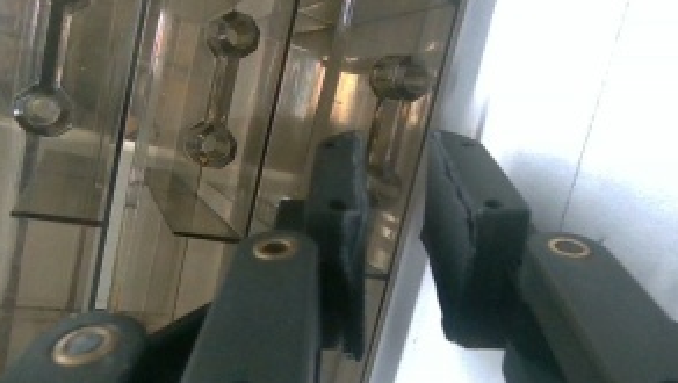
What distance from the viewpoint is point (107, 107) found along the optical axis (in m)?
0.11

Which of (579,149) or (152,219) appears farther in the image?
(152,219)

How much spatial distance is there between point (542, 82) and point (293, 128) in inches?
2.34

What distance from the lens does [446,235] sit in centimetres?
9.0

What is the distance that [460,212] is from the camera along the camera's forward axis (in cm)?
8.4

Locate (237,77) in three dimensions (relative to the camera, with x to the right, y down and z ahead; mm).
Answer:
(-23, -26, 119)

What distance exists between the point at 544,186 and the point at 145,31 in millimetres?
90

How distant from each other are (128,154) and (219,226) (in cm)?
2.7

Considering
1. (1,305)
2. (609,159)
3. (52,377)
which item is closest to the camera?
(52,377)

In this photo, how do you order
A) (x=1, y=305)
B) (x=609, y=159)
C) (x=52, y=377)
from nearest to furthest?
(x=52, y=377)
(x=609, y=159)
(x=1, y=305)

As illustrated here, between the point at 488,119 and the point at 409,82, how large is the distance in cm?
2.2

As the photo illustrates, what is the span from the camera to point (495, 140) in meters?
0.11

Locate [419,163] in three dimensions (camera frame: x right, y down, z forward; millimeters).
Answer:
(20, -7, 126)

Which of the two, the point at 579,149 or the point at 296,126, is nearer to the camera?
the point at 579,149

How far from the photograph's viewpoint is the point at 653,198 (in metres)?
0.08

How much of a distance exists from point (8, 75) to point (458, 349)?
0.356 ft

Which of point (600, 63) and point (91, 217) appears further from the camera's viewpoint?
point (91, 217)

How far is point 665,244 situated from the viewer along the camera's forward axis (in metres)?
0.08

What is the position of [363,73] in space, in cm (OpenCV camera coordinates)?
(0.6, -2.9, 12.5)

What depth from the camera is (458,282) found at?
0.08 m

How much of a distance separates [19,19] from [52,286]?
0.06m

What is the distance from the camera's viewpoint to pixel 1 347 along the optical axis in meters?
0.10

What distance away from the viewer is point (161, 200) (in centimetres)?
12.0
